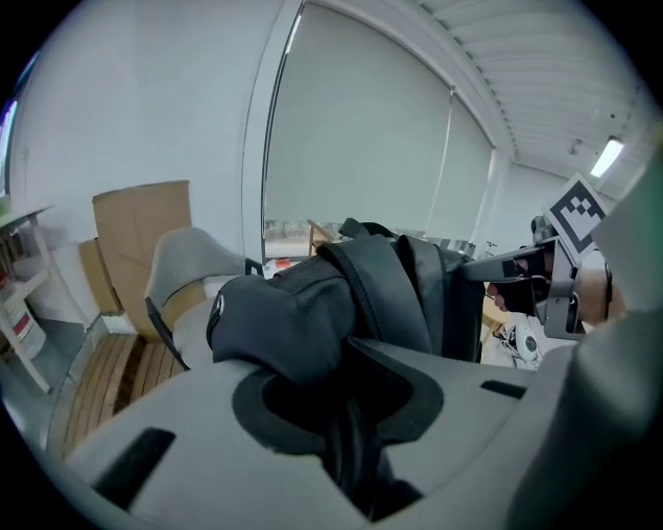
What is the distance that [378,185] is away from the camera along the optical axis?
1222 millimetres

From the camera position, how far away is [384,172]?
118.9cm

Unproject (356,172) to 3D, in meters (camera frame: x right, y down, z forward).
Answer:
(0.192, -0.714, 1.102)

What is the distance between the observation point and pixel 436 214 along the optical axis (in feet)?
5.58

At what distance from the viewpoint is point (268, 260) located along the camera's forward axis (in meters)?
1.18

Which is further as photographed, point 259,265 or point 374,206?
point 374,206

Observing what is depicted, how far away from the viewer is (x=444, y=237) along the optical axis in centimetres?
197.6

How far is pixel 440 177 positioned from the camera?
146.6 cm

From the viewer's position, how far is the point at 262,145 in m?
0.62

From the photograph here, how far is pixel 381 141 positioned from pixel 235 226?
1252 mm

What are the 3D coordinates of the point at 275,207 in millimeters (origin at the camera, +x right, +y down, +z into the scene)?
(-380, -391, 993)

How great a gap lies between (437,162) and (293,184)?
5.240 feet

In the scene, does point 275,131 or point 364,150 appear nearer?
point 275,131

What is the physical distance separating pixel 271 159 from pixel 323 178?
370mm

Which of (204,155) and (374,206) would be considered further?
(374,206)

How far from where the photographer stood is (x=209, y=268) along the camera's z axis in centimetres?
72.5

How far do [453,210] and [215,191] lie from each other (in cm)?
260.5

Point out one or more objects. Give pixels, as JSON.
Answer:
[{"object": "cardboard sheet", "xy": [139, 220]}, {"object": "broad strap", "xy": [400, 295]}, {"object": "grey chair", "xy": [180, 257]}, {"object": "backpack", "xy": [302, 310]}, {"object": "large window blind", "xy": [353, 134]}]
